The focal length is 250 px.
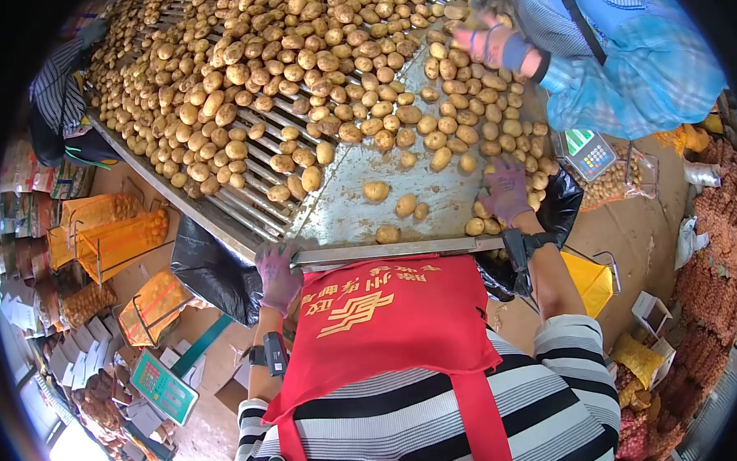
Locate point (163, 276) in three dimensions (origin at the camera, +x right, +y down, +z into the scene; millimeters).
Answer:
(-1062, 210, 973)

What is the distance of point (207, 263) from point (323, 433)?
2.576ft

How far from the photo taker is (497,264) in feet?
2.206

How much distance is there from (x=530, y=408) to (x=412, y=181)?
479 millimetres

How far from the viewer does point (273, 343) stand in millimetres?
349

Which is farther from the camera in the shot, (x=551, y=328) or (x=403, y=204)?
(x=403, y=204)

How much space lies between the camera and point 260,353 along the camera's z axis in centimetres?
35.6

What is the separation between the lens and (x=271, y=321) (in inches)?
16.22

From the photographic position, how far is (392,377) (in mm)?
163

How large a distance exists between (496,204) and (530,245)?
0.402ft

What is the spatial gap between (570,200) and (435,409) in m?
0.821

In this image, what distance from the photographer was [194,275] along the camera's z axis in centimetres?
70.3

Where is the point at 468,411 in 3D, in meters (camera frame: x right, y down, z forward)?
(0.073, 0.133, 0.142)

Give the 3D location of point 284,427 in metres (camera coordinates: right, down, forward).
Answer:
(-0.078, 0.172, 0.165)

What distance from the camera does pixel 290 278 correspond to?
17.95 inches

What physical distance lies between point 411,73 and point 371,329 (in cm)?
52.4

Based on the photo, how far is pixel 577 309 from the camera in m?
0.264

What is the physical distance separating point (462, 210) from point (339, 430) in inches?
19.85

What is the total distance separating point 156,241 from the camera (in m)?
1.278
